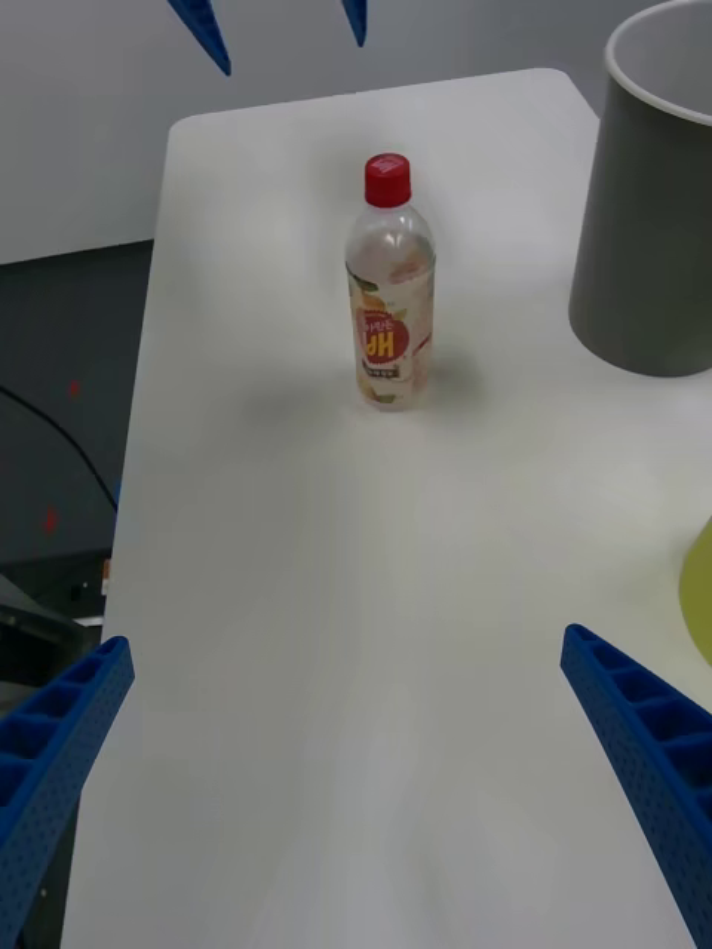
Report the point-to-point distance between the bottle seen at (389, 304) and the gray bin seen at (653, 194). 0.208 meters
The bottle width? 0.060 meters
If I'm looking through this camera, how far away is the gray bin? 0.415 meters
